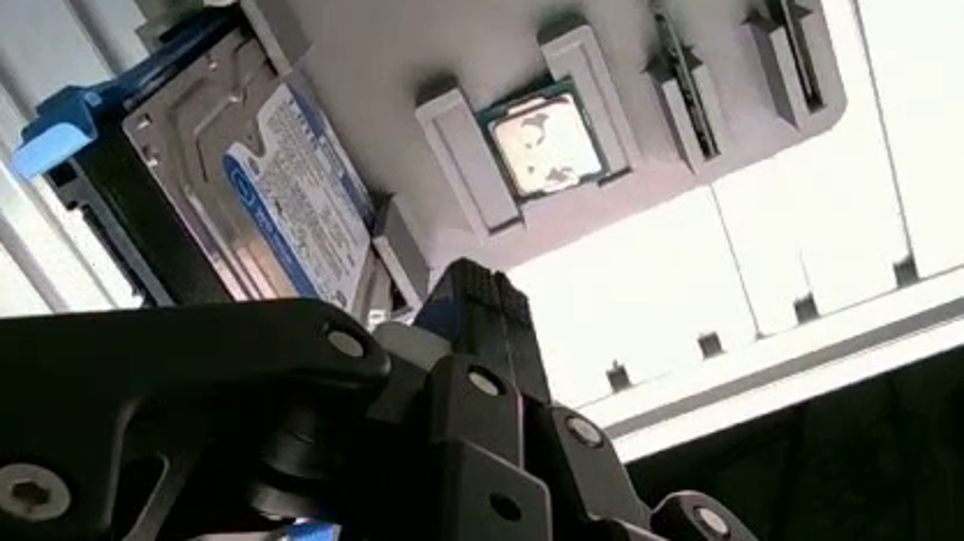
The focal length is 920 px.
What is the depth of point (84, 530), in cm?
7.2
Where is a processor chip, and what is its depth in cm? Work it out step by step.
Pixel: (542, 135)
Opposite edges: (526, 99), (563, 189)
Apparent size = √((563 − 526)² + (189 − 99)²) = 97 px
True size ≈ 3.4 cm
Distance from the camera = focal length × true size ÷ apparent size = 920 × 3.4 ÷ 97 = 32.2 cm
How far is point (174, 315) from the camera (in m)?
0.10
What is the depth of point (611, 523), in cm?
10.6
